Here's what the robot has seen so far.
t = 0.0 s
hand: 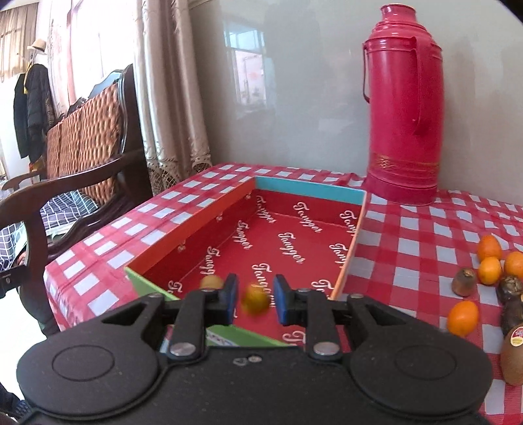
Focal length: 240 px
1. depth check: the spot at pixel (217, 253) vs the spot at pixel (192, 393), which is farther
The spot at pixel (217, 253)
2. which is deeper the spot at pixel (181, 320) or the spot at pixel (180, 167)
The spot at pixel (180, 167)
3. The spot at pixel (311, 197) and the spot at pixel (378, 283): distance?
~15 centimetres
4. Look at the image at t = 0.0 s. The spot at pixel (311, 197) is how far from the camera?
~33 centimetres
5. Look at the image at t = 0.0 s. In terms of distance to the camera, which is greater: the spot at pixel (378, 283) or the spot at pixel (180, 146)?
The spot at pixel (180, 146)
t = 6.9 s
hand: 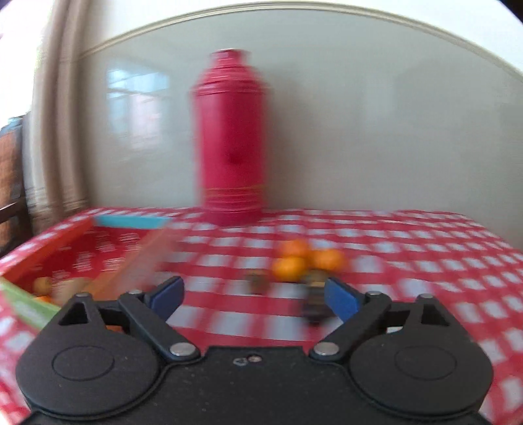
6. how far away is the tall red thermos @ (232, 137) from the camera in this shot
~42 centimetres
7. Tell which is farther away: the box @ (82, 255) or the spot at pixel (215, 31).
The spot at pixel (215, 31)
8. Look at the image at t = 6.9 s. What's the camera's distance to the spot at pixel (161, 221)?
~36 centimetres
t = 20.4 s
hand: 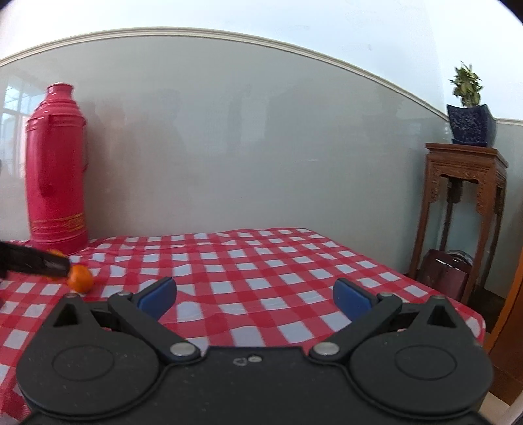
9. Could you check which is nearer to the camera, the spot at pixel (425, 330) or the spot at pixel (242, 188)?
The spot at pixel (425, 330)
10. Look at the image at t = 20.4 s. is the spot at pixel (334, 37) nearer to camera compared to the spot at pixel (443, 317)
No
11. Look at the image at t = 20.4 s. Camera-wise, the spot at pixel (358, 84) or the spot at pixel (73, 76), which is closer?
The spot at pixel (73, 76)
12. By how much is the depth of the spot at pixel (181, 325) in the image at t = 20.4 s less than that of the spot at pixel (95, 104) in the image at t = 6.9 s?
33 centimetres
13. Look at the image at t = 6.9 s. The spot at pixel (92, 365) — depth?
~4 centimetres
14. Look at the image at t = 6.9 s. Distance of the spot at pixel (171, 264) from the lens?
~34 centimetres
